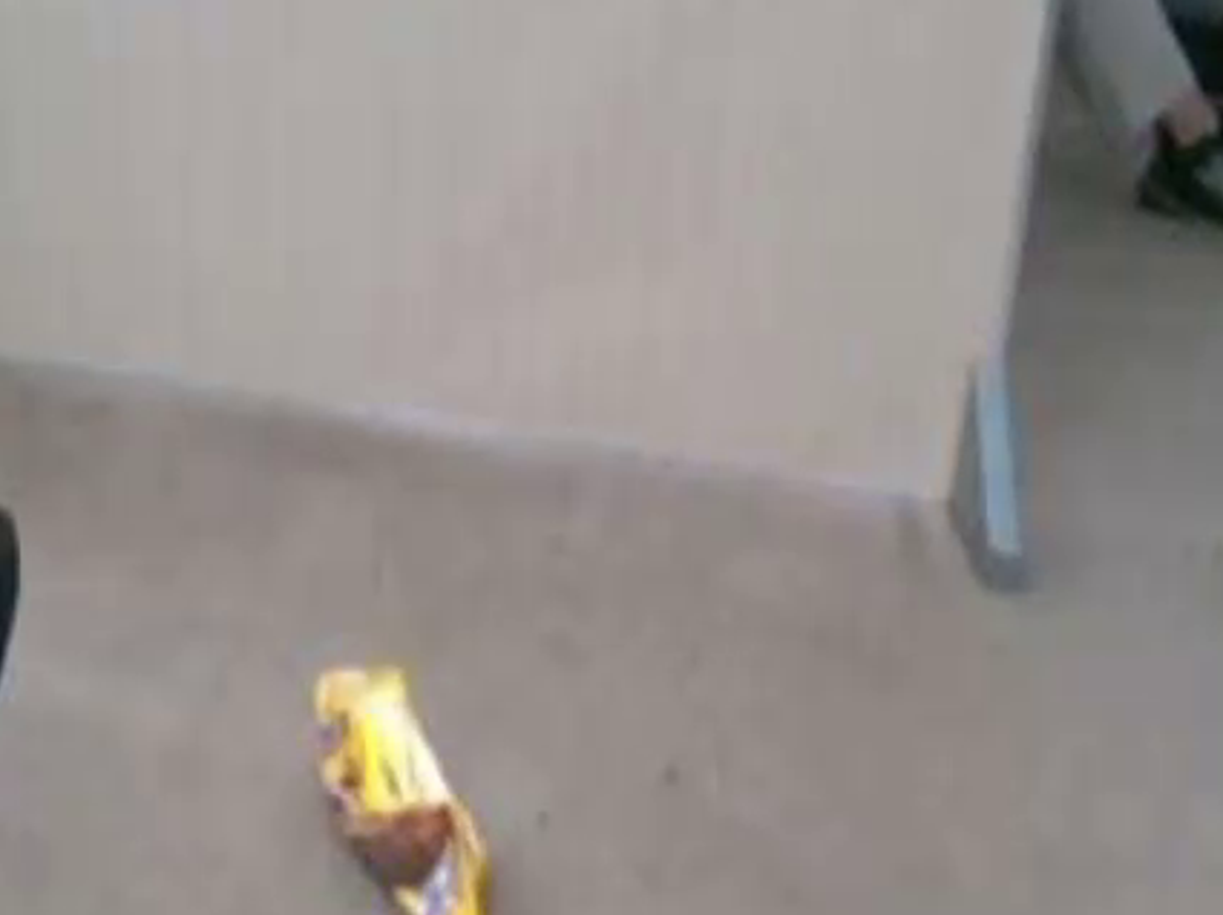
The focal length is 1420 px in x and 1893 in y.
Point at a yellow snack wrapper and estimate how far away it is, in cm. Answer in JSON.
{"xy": [412, 832], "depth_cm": 81.9}
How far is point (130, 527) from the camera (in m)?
1.166
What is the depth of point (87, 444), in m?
1.280
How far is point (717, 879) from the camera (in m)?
0.855
